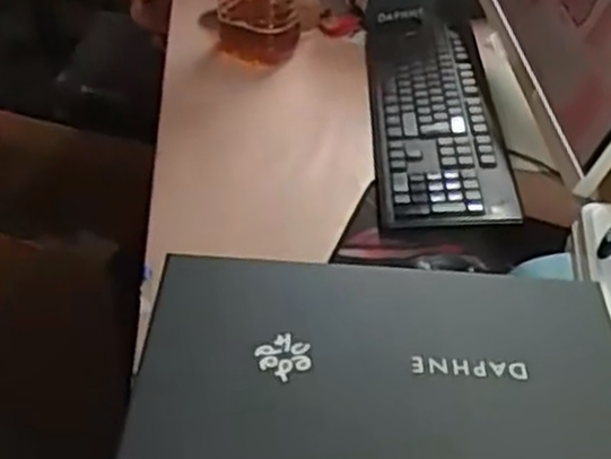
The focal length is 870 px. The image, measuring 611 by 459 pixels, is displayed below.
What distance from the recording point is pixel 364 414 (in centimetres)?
50.9

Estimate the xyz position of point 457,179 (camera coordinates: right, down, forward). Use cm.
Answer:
(16.8, -5.6, 94.4)

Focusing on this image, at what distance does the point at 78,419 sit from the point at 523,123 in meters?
0.793

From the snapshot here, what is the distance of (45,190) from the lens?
155.3 cm

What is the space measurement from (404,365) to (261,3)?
682mm

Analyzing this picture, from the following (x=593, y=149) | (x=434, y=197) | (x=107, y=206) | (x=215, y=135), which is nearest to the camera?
(x=593, y=149)

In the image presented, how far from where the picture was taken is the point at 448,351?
0.534m

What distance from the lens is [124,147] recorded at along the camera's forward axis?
145.5cm

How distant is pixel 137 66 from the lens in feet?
4.738

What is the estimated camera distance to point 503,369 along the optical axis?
0.532 meters

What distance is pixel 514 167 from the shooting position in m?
1.003

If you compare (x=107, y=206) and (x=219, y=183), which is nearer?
(x=219, y=183)

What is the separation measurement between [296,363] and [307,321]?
30 mm

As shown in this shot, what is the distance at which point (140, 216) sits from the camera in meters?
1.501

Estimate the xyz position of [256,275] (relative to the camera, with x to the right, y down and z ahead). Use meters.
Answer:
(-0.031, 0.029, 0.572)

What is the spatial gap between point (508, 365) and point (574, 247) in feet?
0.925

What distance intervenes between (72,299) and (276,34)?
0.501 m

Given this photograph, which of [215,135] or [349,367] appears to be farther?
[215,135]

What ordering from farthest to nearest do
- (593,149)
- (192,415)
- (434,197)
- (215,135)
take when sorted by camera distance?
(215,135) → (434,197) → (593,149) → (192,415)

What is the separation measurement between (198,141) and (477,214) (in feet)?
1.121

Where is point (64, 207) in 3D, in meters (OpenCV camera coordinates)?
(-0.424, -0.041, 1.564)

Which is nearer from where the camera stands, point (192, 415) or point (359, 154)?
point (192, 415)

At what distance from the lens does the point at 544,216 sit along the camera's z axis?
0.977m
